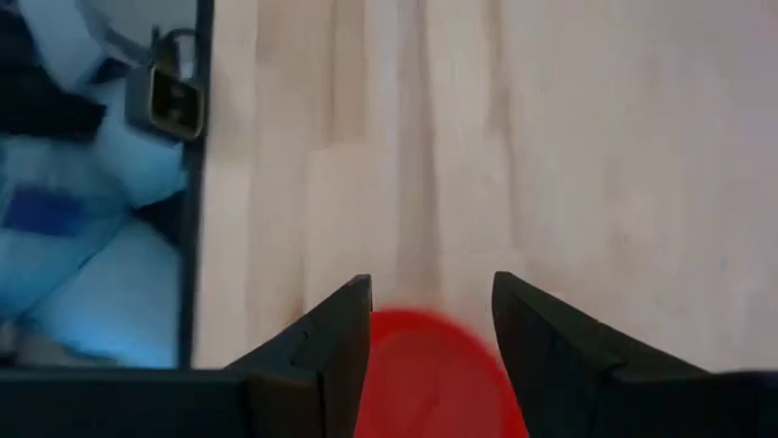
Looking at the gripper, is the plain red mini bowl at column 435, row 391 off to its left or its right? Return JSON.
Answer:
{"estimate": "right"}
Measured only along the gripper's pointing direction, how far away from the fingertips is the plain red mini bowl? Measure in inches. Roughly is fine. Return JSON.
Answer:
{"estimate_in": 3}
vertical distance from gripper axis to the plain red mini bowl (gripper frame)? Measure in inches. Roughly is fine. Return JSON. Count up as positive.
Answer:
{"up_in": -5}
